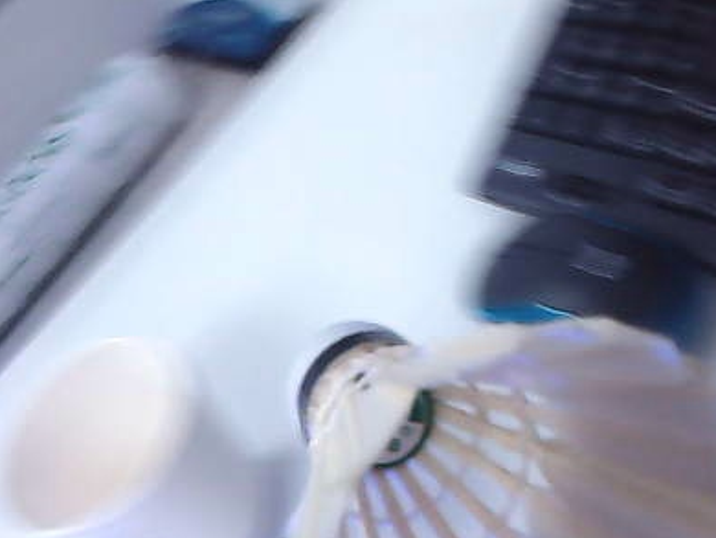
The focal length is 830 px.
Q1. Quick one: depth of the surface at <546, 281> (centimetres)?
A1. I'd estimate 31.3cm.

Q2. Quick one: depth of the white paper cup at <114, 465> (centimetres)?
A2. I'd estimate 28.8cm.

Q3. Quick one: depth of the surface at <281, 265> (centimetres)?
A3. I'd estimate 43.9cm.

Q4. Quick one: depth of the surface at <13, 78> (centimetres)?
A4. I'd estimate 67.3cm.

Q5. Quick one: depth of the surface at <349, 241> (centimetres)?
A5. I'd estimate 42.8cm.

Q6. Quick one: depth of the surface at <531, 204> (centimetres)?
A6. I'd estimate 36.9cm.

